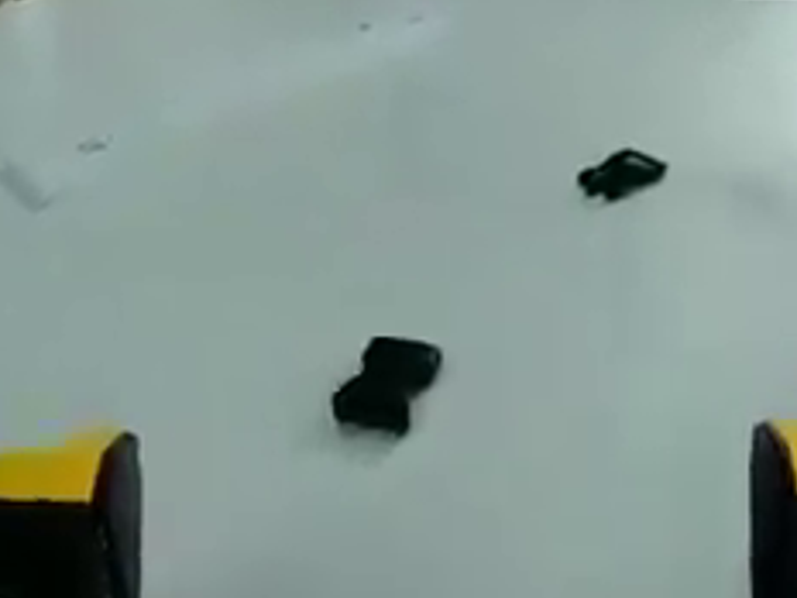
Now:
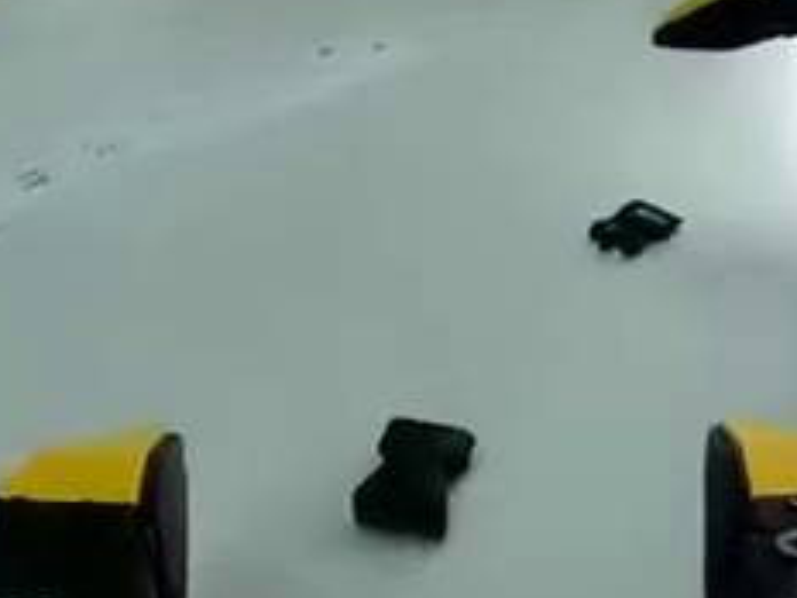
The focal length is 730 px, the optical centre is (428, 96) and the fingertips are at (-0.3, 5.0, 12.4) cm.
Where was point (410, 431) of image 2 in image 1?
[390, 348]
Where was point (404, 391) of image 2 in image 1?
[394, 318]
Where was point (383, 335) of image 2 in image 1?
[398, 280]
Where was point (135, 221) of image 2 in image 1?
[177, 182]
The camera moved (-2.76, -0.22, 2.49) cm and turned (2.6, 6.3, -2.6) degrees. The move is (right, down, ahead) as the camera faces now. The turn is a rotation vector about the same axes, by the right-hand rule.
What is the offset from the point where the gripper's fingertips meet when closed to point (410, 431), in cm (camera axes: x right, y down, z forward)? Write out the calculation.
Same point in image 1: (390, 348)
Lens distortion: large, but it has little effect on this depth
Without the rotation = (390, 348) rotated by (-2.6, -6.3, 2.6) degrees = (295, 385)
Shift in x = 295 - 410 = -115 px
Pixels from centre = 295 - 428 = -133 px
Depth = (focal length · move right - pixels from centre · move ahead) / shift = (730 · (-2.76) - (-133) · 2.49) / (-115) = (-2014.8 - (-331.17)) / (-115) = -1683.63 / (-115) = 14.6 cm
Right of the camera ≈ -0.4 cm
Down from the camera ≈ 7.2 cm
From the fingertips = (right, down, depth) - fingertips = (-0.4, 7.2, 14.6) - (-0.3, 5.0, 12.4) = (-0.1, 2.2, 2.2) cm
Between the fingers? no
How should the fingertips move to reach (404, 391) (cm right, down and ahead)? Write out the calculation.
Same point in image 1: (394, 318)
Lens distortion: large, but it has little effect on this depth
Without the rotation = (394, 318) rotated by (-2.6, -6.3, 2.6) degrees = (301, 354)
Shift in x = 301 - 404 = -103 px
Pixels from centre = 301 - 428 = -127 px
Depth = (focal length · move right - pixels from centre · move ahead) / shift = (730 · (-2.76) - (-127) · 2.49) / (-103) = (-2014.8 - (-316.23)) / (-103) = -1698.57 / (-103) = 16.5 cm
Right of the camera ≈ -0.6 cm
Down from the camera ≈ 7.0 cm
From the fingertips = (right, down, depth) - fingertips = (-0.6, 7.0, 16.5) - (-0.3, 5.0, 12.4) = (-0.3, 2.0, 4.1) cm
Between the fingers? no
